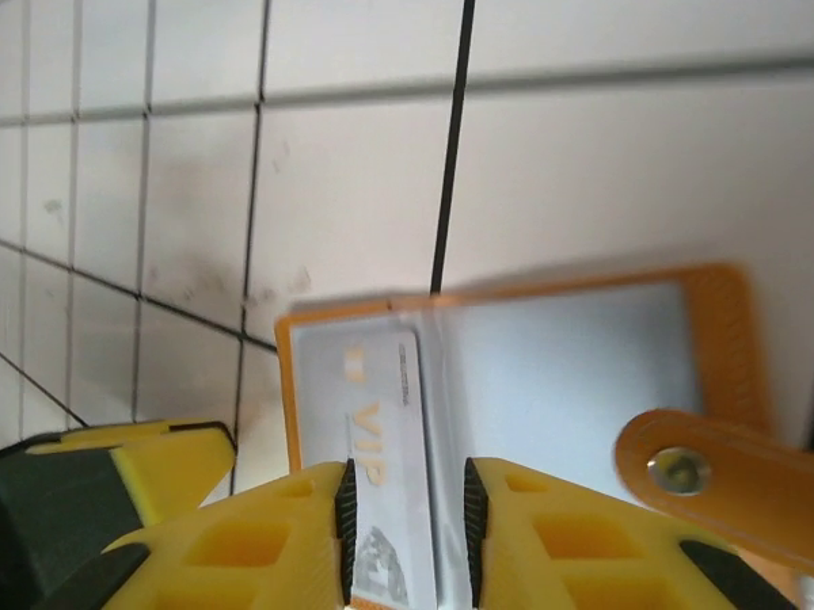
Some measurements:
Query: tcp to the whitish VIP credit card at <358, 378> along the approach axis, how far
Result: Looks like 9.0 centimetres.
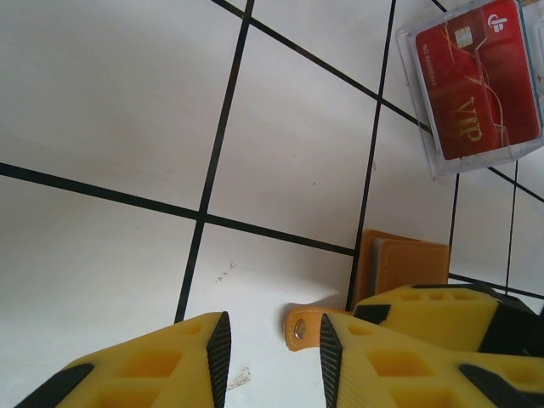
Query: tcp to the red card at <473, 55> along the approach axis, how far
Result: Looks like 16.3 centimetres.
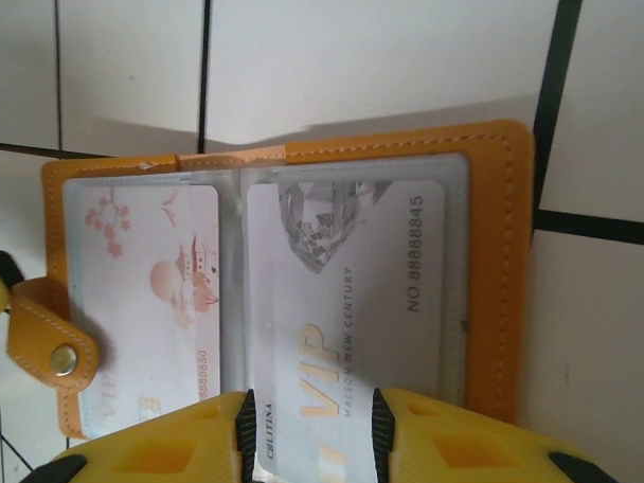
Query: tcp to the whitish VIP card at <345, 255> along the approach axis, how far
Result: Looks like 1.9 centimetres.
